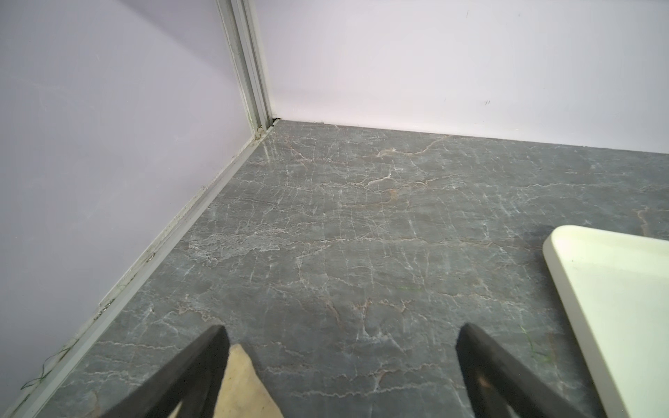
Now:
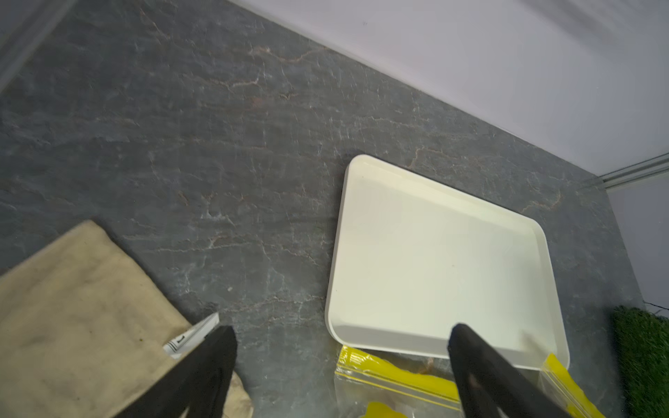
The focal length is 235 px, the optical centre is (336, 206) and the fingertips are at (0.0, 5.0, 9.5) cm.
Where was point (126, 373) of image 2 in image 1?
out of view
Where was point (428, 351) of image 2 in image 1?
out of view
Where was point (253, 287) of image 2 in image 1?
out of view
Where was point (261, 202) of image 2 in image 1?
[431, 311]
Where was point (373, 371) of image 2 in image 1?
out of view
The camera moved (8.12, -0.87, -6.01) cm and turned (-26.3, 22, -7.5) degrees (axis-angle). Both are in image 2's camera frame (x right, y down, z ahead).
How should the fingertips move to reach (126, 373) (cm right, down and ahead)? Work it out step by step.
In image 1: out of view, so can't triangulate
Depth by eye ≈ 18.9 cm
Right of the camera ≈ -17.0 cm
Down from the camera ≈ 12.6 cm
From the fingertips = (right, down, depth) − fingertips = (-17.0, 12.6, 18.9) − (0.0, 5.0, 9.5) = (-17.0, 7.6, 9.4) cm
Between the fingers? no
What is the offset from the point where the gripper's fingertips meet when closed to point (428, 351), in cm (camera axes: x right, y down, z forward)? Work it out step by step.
In image 1: out of view, so can't triangulate
Depth by eye ≈ 29.1 cm
Right of the camera ≈ 11.3 cm
Down from the camera ≈ 16.8 cm
From the fingertips = (right, down, depth) − fingertips = (11.3, 16.8, 29.1) − (0.0, 5.0, 9.5) = (11.3, 11.8, 19.6) cm
Between the fingers? no
